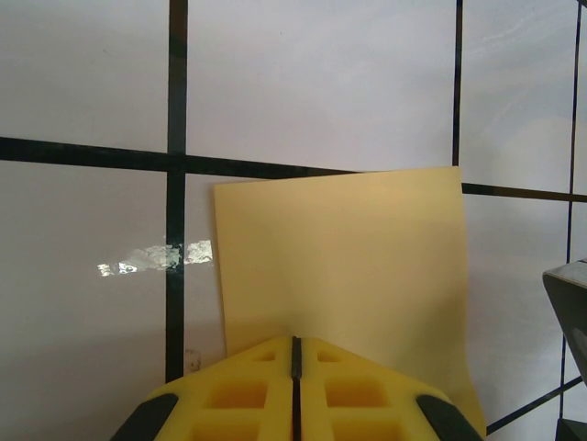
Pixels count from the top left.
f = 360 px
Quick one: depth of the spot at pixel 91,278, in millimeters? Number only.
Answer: 71
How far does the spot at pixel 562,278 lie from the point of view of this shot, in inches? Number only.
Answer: 3.9
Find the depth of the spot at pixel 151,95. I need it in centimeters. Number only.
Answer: 7.5
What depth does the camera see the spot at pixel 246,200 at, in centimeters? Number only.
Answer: 8.8
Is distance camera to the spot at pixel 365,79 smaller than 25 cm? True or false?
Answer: true
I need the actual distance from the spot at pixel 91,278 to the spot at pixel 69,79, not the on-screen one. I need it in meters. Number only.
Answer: 0.038
